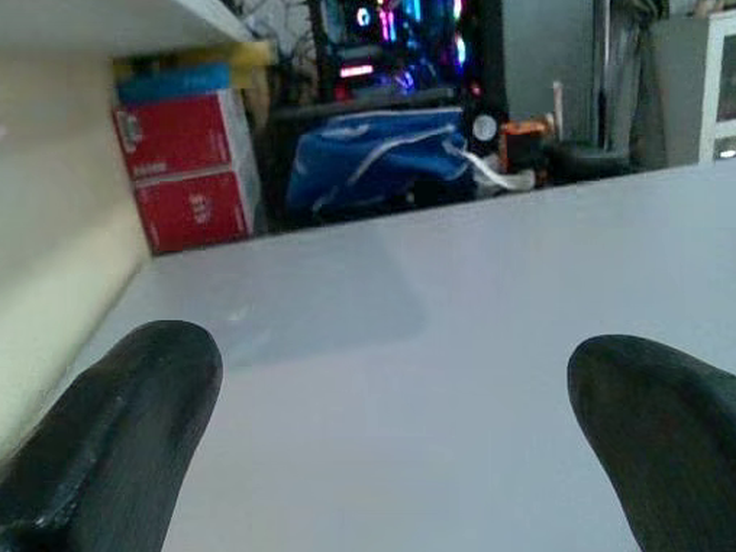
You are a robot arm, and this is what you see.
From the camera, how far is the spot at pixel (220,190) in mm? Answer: 826 millimeters.
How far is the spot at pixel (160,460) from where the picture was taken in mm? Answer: 77 millimeters.
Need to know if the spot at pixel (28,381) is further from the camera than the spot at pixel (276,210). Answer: No.
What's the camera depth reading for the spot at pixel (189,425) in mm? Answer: 89 millimeters.
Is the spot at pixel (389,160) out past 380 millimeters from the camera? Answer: Yes.
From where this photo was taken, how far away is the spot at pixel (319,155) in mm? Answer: 891 millimeters.
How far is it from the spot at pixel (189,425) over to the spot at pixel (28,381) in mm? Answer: 421 millimeters.
